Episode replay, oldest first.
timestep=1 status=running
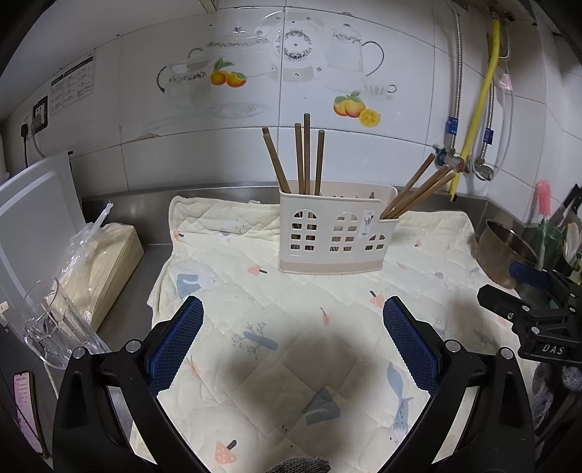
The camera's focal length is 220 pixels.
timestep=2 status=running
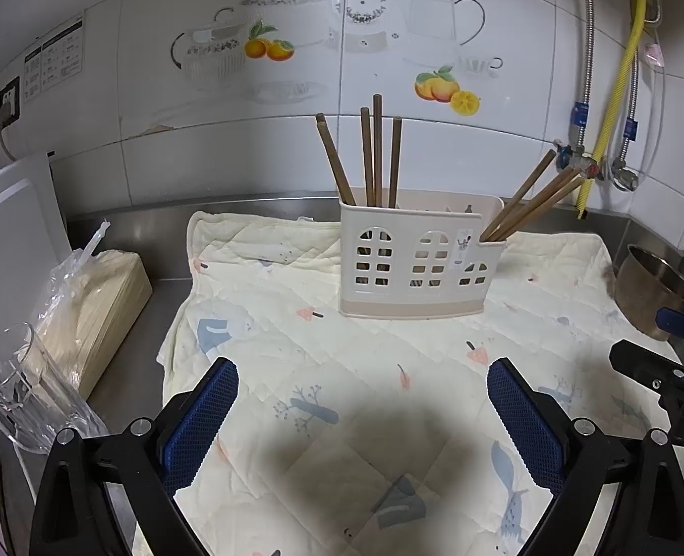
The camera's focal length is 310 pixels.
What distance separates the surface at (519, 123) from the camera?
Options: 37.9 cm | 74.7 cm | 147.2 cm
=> 37.9 cm
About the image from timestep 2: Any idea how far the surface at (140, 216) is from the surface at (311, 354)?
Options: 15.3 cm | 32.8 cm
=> 32.8 cm
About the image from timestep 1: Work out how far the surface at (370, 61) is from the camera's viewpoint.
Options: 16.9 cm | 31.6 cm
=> 31.6 cm
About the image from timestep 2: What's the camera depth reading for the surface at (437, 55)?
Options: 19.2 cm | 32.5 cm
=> 32.5 cm
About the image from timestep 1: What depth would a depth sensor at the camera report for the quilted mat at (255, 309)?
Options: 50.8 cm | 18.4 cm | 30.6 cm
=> 30.6 cm
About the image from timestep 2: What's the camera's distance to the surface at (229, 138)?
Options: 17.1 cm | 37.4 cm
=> 37.4 cm
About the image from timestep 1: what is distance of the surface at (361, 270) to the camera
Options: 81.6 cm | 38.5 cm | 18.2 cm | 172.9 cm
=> 38.5 cm
